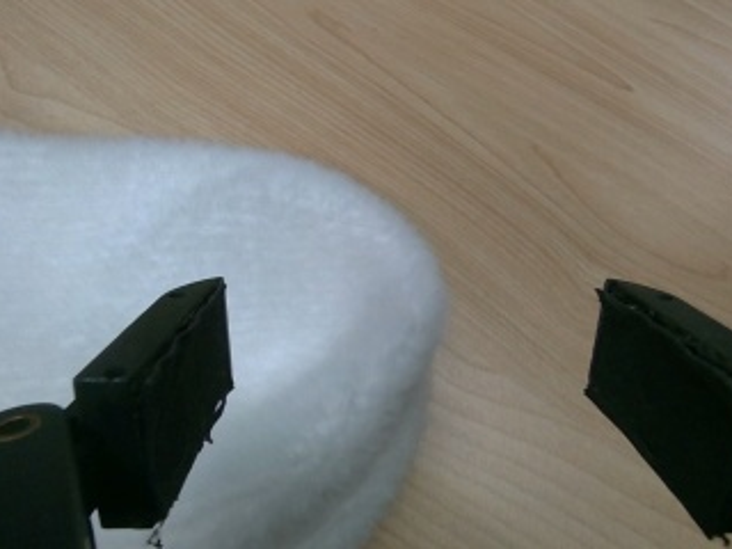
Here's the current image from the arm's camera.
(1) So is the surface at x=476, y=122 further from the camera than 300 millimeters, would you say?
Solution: No
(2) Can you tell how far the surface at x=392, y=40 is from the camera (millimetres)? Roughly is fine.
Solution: 222 millimeters
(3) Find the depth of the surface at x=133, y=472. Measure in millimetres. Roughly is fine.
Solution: 65 millimeters
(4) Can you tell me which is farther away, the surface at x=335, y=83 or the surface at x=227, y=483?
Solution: The surface at x=335, y=83
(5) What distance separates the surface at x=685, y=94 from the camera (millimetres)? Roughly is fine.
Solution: 231 millimeters
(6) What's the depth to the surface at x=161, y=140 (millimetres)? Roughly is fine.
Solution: 192 millimeters
